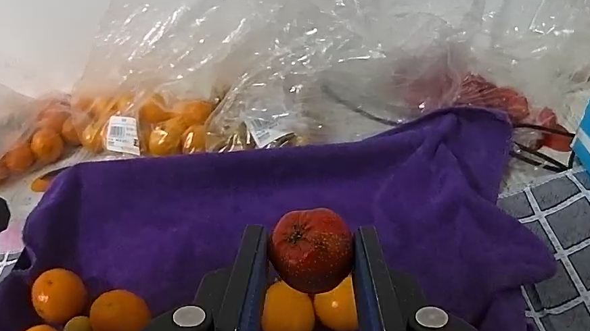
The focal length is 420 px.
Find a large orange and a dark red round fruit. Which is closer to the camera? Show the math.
Large orange: pixel (59, 296), depth ≈ 22.9 cm
Dark red round fruit: pixel (311, 240), depth ≈ 10.9 cm
Compare the depths: 10.9 < 22.9
Answer: dark red round fruit
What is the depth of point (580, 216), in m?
0.254
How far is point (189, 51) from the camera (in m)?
0.395
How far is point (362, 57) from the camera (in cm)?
31.6
